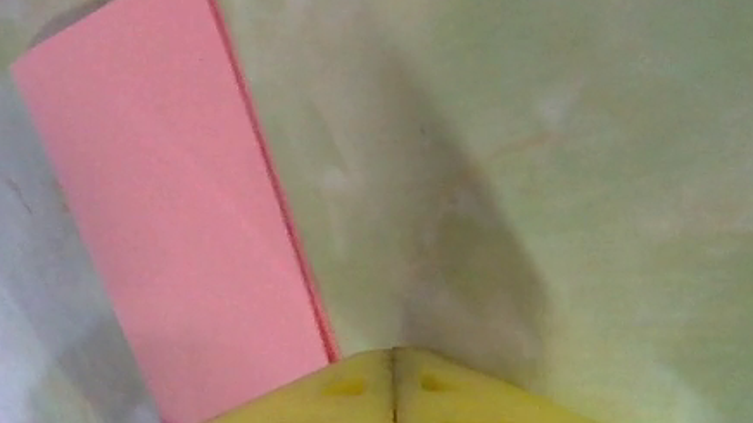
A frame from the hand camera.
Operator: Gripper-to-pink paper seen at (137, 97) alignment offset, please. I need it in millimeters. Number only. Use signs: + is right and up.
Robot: (-50, 20)
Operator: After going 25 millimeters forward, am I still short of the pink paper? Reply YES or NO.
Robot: YES.
